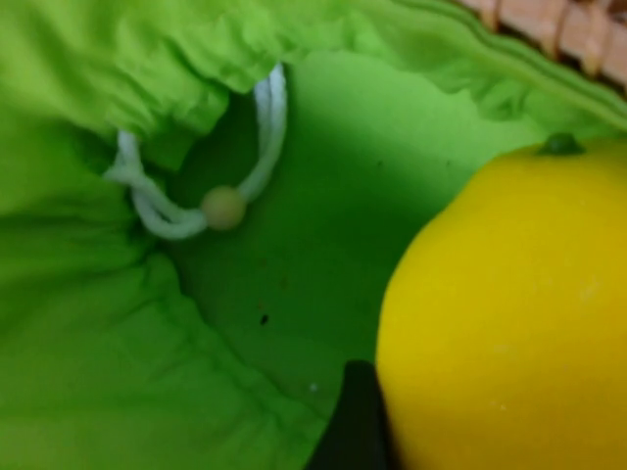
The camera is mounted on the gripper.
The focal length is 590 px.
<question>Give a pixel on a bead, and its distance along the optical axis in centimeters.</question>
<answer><223, 207>, 17.1 cm</answer>
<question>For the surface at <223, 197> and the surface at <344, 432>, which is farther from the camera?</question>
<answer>The surface at <223, 197>.</answer>
